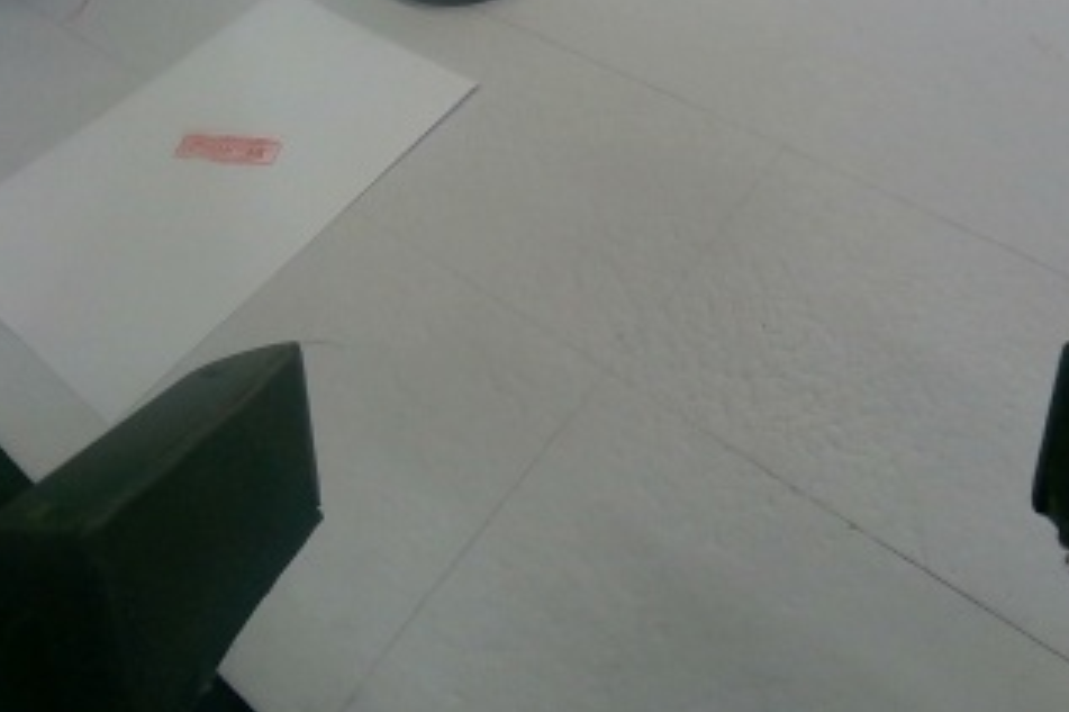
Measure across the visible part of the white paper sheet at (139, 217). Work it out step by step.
Actual span ≈ 14.6 cm
Endpoints: (17, 331), (349, 24)
Span in pixels = √((349 - 17)² + (331 - 24)²) = 452 px
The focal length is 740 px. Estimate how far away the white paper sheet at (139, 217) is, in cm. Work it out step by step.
Distance = focal length × actual span / span in pixels = 740 × 14.6 / 452 = 23.9 cm
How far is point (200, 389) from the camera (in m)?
0.076
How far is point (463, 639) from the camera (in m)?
0.159
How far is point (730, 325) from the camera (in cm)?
19.4
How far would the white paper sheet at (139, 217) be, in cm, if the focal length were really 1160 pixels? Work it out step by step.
Distance = focal length × actual span / span in pixels = 1160 × 14.6 / 452 = 37.5 cm
